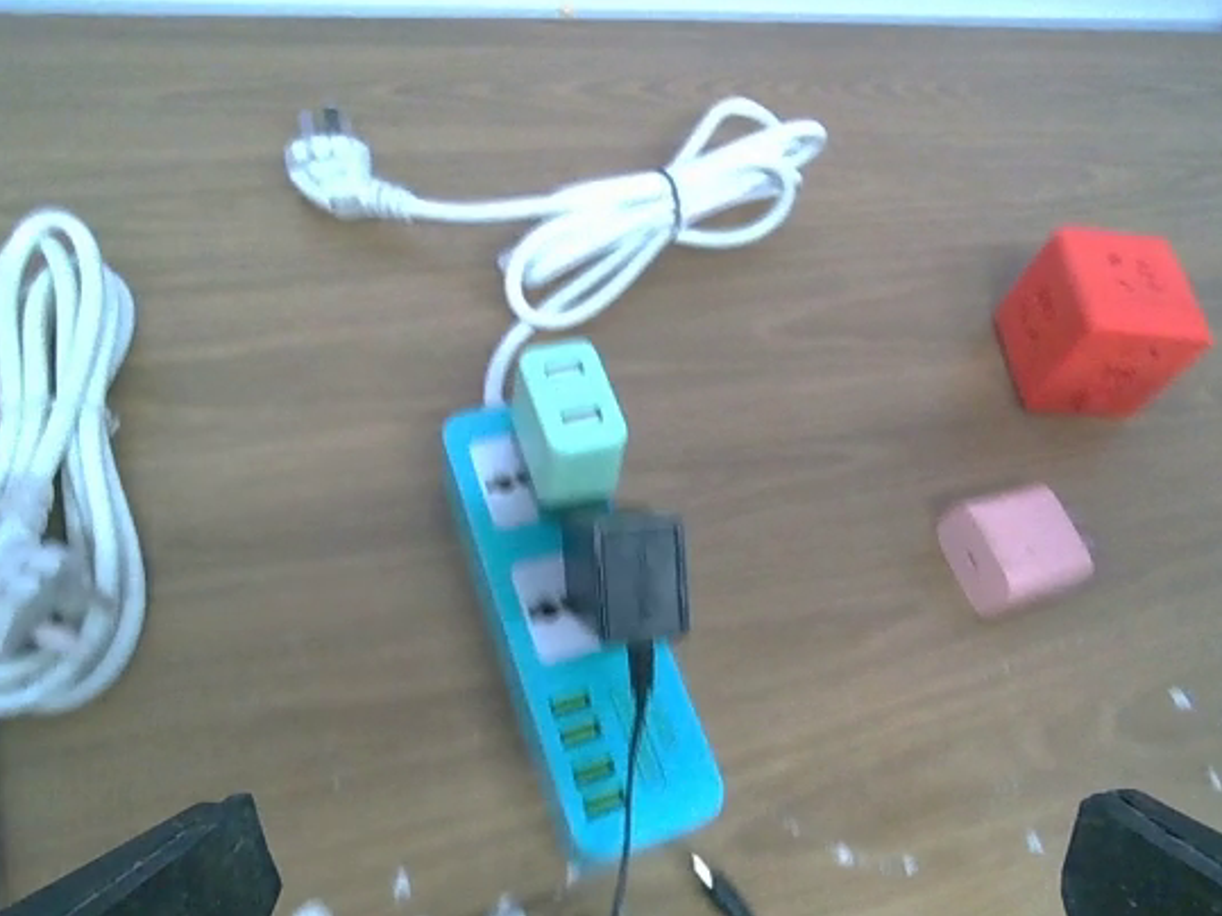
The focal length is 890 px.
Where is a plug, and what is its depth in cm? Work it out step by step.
Location: (570, 429)
Endpoints: (547, 346), (591, 501)
Apparent size = √((591 − 547)² + (501 − 346)²) = 161 px
True size ≈ 5.1 cm
Distance from the camera = focal length × true size / apparent size = 890 × 5.1 / 161 = 28.2 cm
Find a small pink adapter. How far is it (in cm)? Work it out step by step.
Location: (1014, 547)
Endpoints: (954, 568), (1073, 526)
Apparent size = √((1073 − 954)² + (568 − 526)²) = 126 px
True size ≈ 4.9 cm
Distance from the camera = focal length × true size / apparent size = 890 × 4.9 / 126 = 34.6 cm
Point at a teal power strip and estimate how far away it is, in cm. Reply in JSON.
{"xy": [565, 679], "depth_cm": 27.6}
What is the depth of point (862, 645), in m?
0.337
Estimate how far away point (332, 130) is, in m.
0.368
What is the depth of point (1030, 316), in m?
0.408
